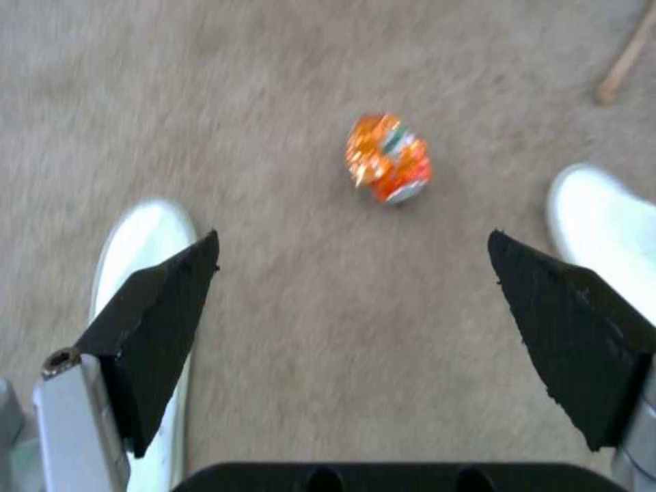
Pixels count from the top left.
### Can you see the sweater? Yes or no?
No.

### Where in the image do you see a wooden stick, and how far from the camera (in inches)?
<625, 57>, 16.3 inches

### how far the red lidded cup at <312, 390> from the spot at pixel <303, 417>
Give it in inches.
Red lidded cup not visible.

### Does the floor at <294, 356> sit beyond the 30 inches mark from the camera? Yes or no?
No.

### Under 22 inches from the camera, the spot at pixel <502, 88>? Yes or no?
Yes.

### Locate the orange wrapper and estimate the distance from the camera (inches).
<389, 158>, 13.4 inches

